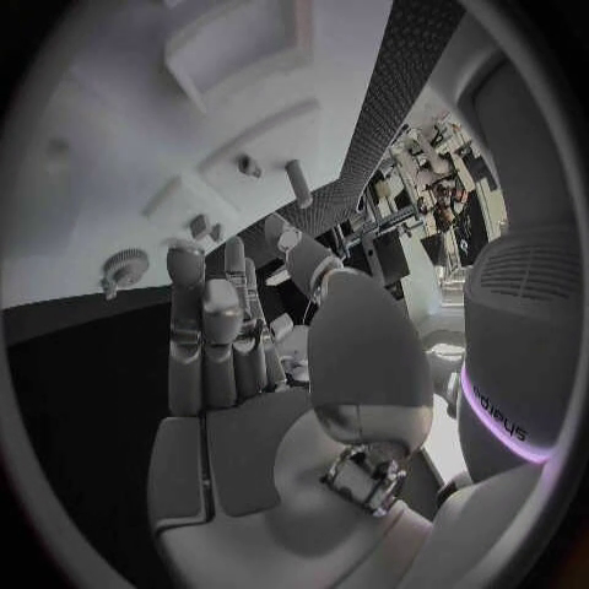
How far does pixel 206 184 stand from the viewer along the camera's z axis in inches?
5.15

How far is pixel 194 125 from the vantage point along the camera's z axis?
0.078m

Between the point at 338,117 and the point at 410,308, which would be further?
the point at 410,308

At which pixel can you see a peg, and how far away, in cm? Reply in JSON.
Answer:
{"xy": [300, 184], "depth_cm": 15.6}

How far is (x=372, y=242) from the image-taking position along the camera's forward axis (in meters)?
1.065

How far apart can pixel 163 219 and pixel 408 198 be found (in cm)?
146.1

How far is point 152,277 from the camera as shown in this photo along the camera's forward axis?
227mm

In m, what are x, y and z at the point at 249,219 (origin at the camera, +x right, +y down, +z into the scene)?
(-0.065, -0.095, 0.246)

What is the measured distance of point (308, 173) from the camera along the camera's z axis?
20.3cm

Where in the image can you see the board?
(112, 136)

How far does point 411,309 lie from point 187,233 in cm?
339.4

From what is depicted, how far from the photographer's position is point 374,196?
3.352ft

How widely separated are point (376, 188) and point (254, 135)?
4.095 ft

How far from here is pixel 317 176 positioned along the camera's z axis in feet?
0.721

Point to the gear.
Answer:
(123, 269)

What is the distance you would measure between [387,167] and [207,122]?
1.284 m

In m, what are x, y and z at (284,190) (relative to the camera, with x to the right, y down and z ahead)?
(-0.009, -0.118, 0.217)

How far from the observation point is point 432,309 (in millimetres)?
2372

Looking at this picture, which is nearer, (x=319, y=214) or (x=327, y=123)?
(x=327, y=123)

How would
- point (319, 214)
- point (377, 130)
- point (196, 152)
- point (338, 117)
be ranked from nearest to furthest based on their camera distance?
point (196, 152)
point (338, 117)
point (377, 130)
point (319, 214)
